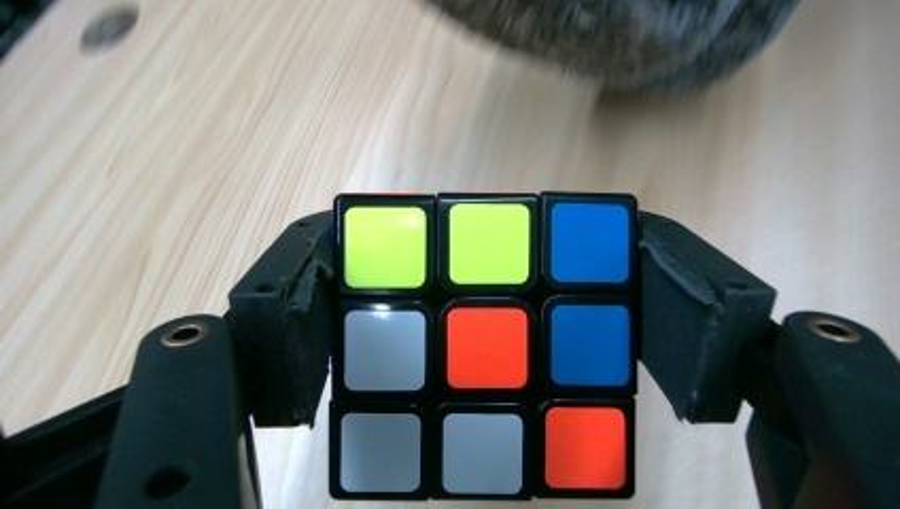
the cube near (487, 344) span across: 1.6 cm
